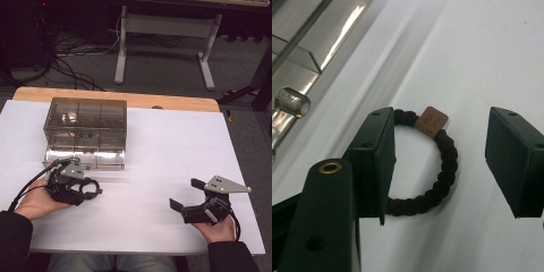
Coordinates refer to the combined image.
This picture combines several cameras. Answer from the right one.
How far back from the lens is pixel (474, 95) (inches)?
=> 5.9 inches
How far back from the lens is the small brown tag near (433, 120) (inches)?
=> 5.5 inches
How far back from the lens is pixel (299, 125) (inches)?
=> 5.8 inches
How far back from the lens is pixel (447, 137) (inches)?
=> 5.3 inches
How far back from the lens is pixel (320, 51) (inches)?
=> 6.6 inches
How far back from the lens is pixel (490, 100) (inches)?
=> 5.8 inches
